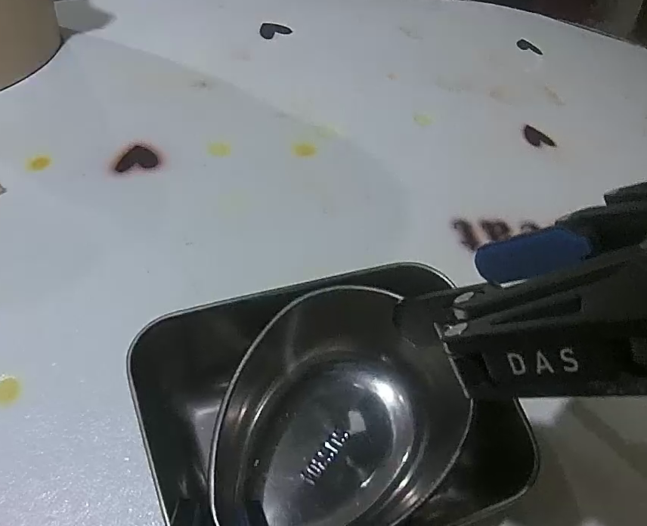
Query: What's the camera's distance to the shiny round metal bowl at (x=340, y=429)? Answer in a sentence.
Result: The picture puts the shiny round metal bowl at (x=340, y=429) at a depth of 190 millimetres.
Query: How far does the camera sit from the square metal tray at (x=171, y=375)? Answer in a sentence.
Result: The square metal tray at (x=171, y=375) has a depth from the camera of 203 millimetres.
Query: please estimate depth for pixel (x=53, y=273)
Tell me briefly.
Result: Measured from the camera, pixel (x=53, y=273) is 265 millimetres away.
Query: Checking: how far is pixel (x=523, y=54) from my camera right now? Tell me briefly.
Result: Pixel (x=523, y=54) sits 508 millimetres from the camera.
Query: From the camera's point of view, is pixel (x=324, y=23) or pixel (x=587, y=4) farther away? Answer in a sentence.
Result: Depth comparison of pixel (x=587, y=4) and pixel (x=324, y=23): the farther is pixel (x=587, y=4).
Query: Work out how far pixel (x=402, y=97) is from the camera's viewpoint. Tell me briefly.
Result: Measured from the camera, pixel (x=402, y=97) is 411 millimetres away.
